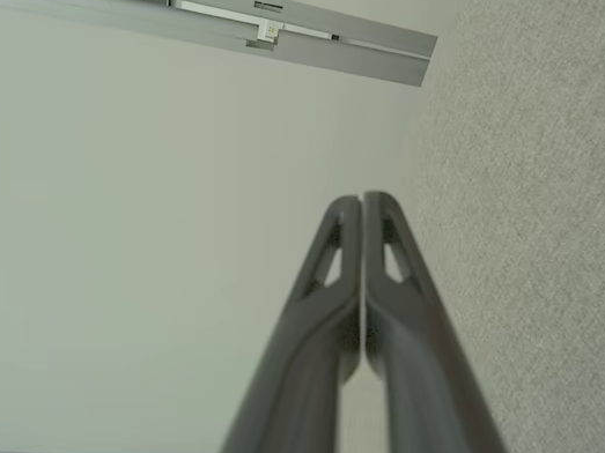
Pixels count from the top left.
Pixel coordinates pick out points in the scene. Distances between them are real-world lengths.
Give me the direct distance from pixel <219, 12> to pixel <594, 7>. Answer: 0.56 metres
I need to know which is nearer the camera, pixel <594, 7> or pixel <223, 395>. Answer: pixel <594, 7>
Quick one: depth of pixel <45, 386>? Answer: 1.12 metres
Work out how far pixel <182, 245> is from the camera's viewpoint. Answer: 0.93 metres
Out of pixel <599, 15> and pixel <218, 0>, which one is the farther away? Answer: pixel <218, 0>
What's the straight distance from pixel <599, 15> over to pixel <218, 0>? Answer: 0.56 metres
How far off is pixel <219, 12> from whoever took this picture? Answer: 0.69 metres
